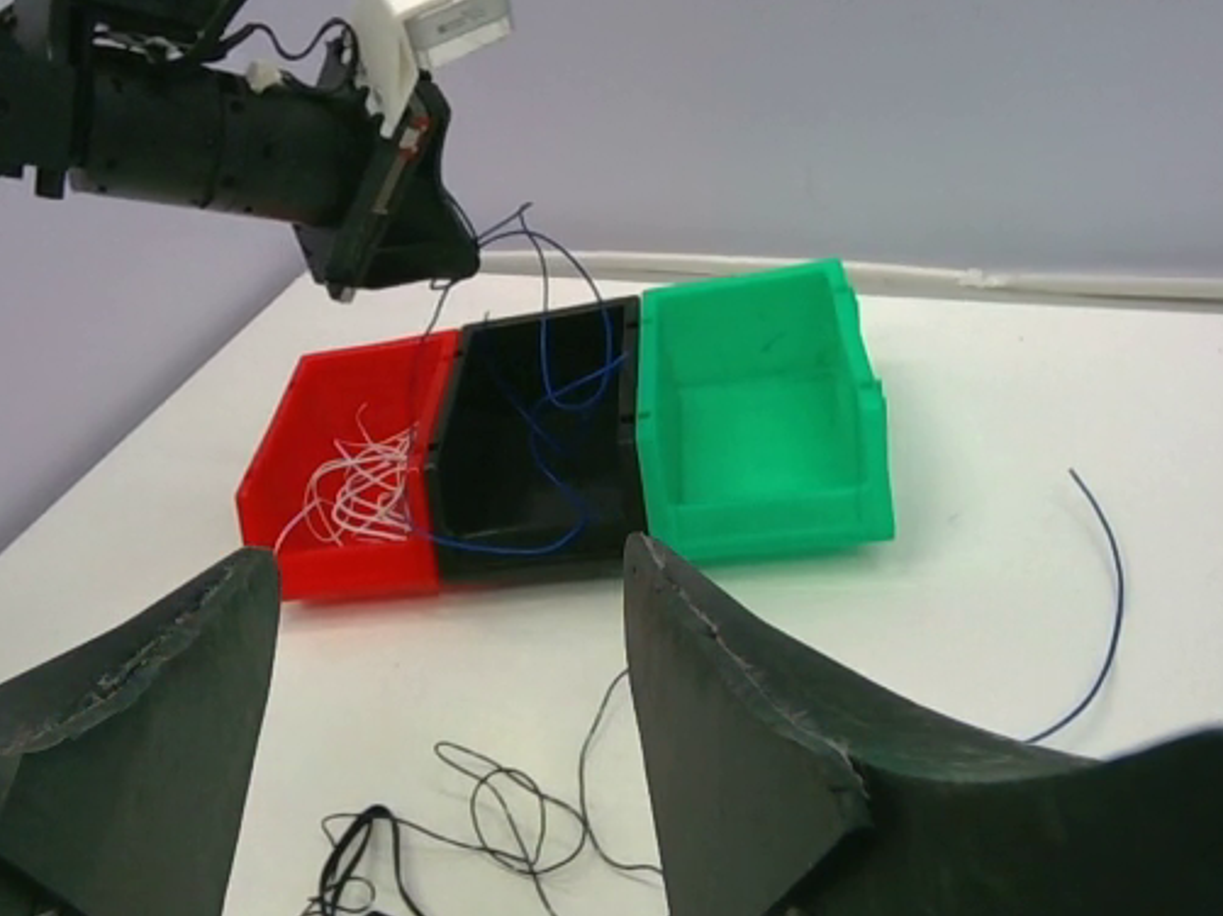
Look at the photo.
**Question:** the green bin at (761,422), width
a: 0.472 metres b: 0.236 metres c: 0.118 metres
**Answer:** c

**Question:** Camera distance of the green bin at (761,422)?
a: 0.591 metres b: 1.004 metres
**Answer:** a

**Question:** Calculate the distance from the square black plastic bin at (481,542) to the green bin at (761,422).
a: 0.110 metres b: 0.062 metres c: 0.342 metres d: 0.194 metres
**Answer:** d

